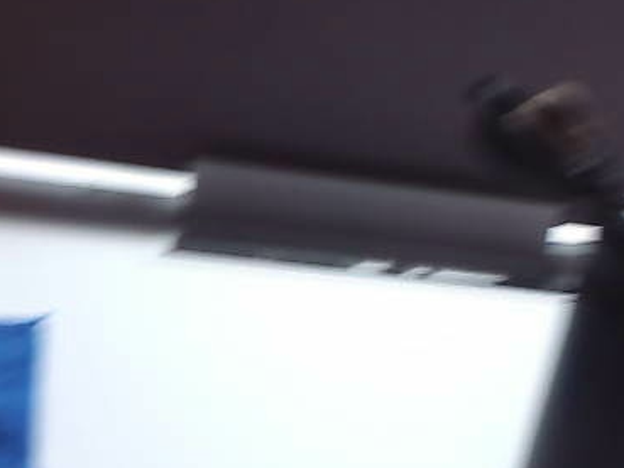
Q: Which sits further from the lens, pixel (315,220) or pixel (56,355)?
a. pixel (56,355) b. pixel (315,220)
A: b
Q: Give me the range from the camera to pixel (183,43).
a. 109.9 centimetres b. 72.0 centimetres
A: b
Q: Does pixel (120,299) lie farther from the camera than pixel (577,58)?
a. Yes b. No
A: b
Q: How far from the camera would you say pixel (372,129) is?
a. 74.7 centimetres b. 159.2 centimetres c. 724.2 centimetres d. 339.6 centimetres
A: a
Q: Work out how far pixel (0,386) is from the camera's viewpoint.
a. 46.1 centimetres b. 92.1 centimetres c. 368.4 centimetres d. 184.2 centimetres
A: a
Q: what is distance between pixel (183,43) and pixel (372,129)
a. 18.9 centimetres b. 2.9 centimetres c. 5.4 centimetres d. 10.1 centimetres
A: a
